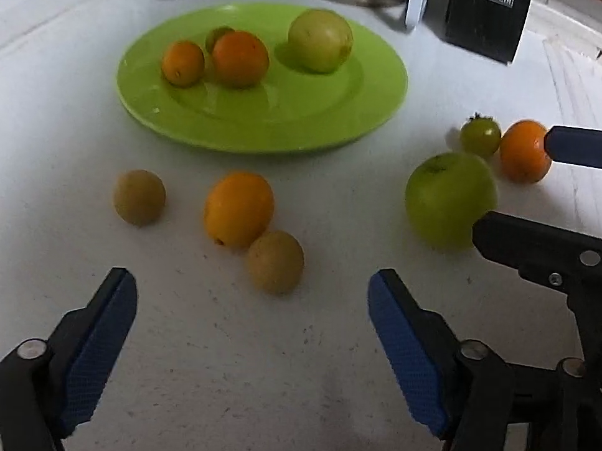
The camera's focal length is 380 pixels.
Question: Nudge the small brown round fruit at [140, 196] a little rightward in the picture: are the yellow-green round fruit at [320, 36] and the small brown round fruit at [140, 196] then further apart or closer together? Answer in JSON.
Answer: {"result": "closer together"}

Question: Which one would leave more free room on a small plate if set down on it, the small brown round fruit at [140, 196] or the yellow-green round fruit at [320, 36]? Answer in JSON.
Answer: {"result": "the small brown round fruit"}

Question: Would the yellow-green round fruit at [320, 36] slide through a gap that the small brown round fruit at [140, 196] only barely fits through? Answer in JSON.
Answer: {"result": "no"}

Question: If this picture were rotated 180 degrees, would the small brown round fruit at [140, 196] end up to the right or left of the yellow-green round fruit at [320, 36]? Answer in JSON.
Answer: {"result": "right"}

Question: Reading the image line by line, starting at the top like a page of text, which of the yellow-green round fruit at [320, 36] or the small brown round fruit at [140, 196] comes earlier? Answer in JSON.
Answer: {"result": "the yellow-green round fruit"}

